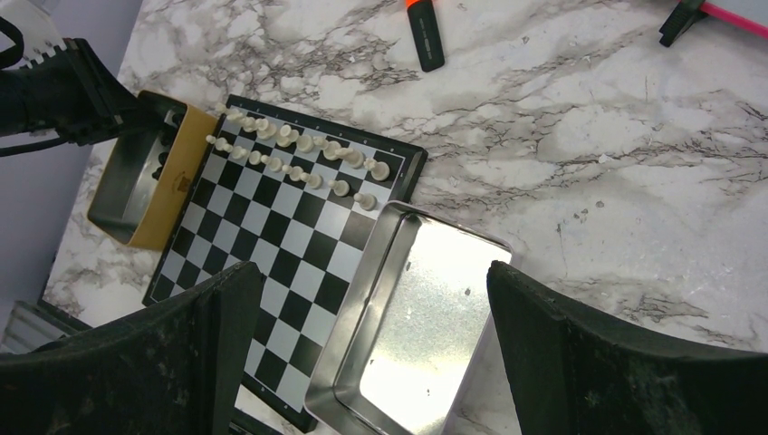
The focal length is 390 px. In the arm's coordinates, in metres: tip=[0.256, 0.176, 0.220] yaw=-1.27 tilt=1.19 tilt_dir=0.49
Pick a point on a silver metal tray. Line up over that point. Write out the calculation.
Silver metal tray: pixel (414, 312)
Going straight down, the gripper lands at: (483, 302)
Error right in the picture ≈ -0.062 m
Error up in the picture ≈ -0.006 m
Picture right, in the arm's axes = (cos(yaw), sin(yaw)) = (cos(-1.27), sin(-1.27)) = (0.296, -0.955)
Picture up, in the arm's axes = (-sin(yaw), cos(yaw)) = (0.955, 0.296)
Move = error right × picture right + error up × picture up = -0.062 × (0.296, -0.955) + (-0.006) × (0.955, 0.296) = (-0.024, 0.057) m
Target = tip + move = (0.256, 0.176) + (-0.024, 0.057) = (0.232, 0.233) m
Distance to move = √((-0.024)² + 0.057²) = 0.062 m
Already lined up (within 0.02 m)? 0.062 ≥ 0.02, so no
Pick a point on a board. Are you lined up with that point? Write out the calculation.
Board: pixel (257, 217)
Going straight down, the gripper lands at: (483, 302)
Error right in the picture ≈ -0.234 m
Error up in the picture ≈ 0.098 m
Picture right, in the arm's axes = (cos(yaw), sin(yaw)) = (cos(-1.27), sin(-1.27)) = (0.296, -0.955)
Picture up, in the arm's axes = (-sin(yaw), cos(yaw)) = (0.955, 0.296)
Move = error right × picture right + error up × picture up = -0.234 × (0.296, -0.955) + 0.098 × (0.955, 0.296) = (0.024, 0.252) m
Target = tip + move = (0.256, 0.176) + (0.024, 0.252) = (0.280, 0.428) m
Distance to move = √(0.024² + 0.252²) = 0.253 m
Lined up (within 0.02 m)? 0.253 ≥ 0.02, so no
